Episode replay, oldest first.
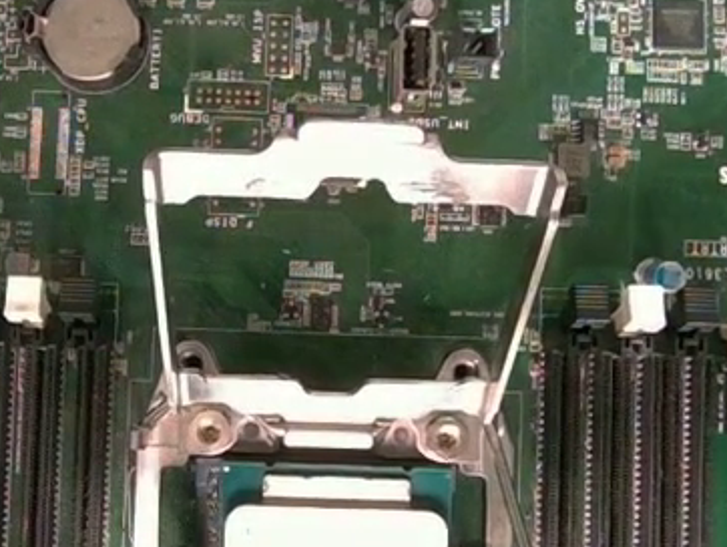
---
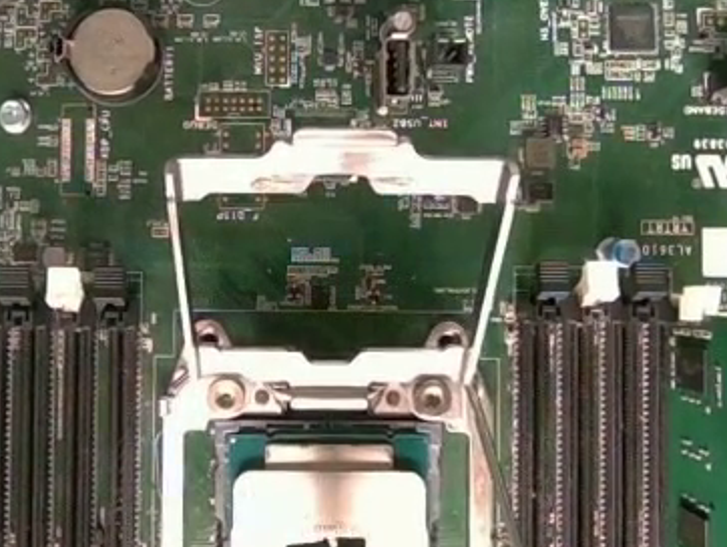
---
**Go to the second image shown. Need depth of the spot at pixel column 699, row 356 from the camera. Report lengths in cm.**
17.4

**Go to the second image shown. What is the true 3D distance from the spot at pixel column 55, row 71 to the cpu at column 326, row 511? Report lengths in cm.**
11.9

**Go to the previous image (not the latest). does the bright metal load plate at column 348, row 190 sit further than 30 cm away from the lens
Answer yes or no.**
no

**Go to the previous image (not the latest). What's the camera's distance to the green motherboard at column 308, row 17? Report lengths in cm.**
16.5

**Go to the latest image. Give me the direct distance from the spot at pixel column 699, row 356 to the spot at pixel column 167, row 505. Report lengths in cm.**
12.0

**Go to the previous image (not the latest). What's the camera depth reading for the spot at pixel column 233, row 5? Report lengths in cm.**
16.3

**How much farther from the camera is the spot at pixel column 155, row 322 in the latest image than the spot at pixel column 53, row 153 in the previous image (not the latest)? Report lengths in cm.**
2.4

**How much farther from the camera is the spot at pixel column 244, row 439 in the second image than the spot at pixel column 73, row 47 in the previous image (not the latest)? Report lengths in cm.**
2.4

